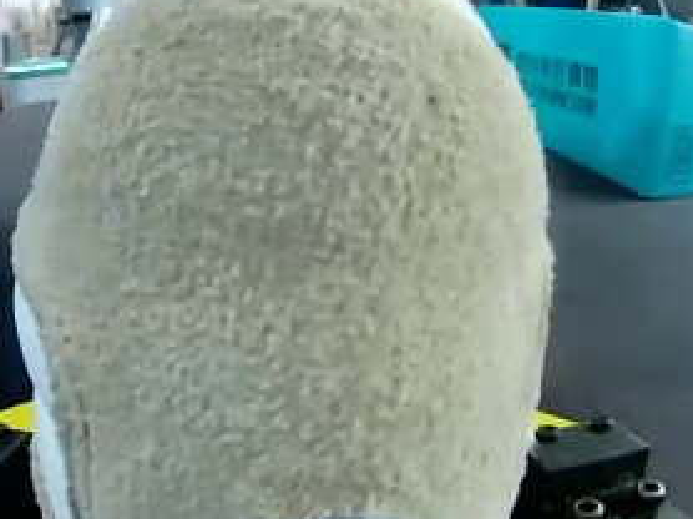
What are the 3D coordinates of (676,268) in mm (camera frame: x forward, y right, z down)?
(266, 196, 10)

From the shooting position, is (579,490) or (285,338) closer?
(285,338)

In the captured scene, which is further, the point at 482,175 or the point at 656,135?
the point at 656,135

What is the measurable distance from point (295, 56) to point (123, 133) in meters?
0.017

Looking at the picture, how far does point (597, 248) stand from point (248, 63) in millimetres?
293

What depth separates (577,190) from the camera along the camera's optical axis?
381mm

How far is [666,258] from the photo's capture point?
0.277 meters

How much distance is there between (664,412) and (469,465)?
15.4cm

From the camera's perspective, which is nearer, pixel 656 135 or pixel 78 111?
pixel 78 111

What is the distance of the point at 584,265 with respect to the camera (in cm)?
26.8

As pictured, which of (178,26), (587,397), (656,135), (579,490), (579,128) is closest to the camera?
(178,26)

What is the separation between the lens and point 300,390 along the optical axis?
46 millimetres

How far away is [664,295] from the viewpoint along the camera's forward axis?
0.782ft

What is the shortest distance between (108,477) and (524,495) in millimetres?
63

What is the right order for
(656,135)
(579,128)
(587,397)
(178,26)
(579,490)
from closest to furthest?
(178,26), (579,490), (587,397), (656,135), (579,128)

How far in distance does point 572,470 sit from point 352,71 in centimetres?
6.7

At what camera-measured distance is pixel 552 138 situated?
0.482 m

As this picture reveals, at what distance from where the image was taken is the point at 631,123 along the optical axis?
375mm

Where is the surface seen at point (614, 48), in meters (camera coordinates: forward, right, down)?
(0.377, 0.233, -0.168)

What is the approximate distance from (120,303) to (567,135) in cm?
49.0

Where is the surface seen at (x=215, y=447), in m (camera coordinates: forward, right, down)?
(0.045, -0.011, 0.018)

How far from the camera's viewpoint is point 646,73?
347 millimetres

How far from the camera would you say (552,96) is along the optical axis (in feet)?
1.551
